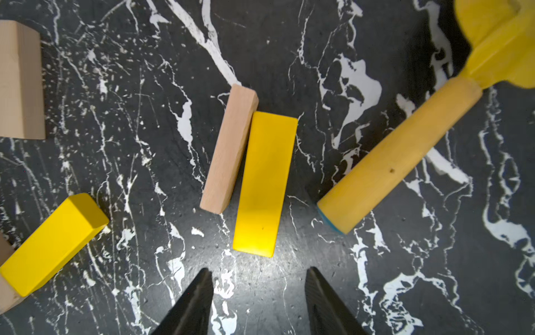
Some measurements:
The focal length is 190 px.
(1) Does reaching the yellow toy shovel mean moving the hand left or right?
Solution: right
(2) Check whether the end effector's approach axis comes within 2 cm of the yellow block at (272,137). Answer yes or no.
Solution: no
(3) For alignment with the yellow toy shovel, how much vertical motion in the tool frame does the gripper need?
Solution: 4.1 cm up
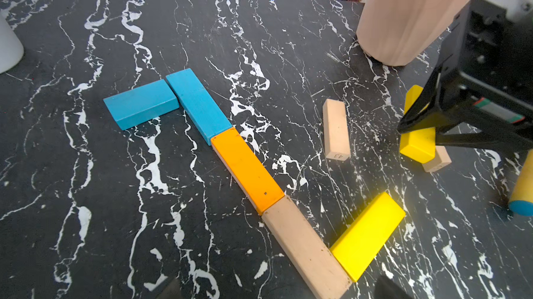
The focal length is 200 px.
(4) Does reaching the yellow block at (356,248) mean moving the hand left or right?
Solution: right
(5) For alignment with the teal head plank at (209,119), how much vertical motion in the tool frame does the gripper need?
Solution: 4.1 cm up
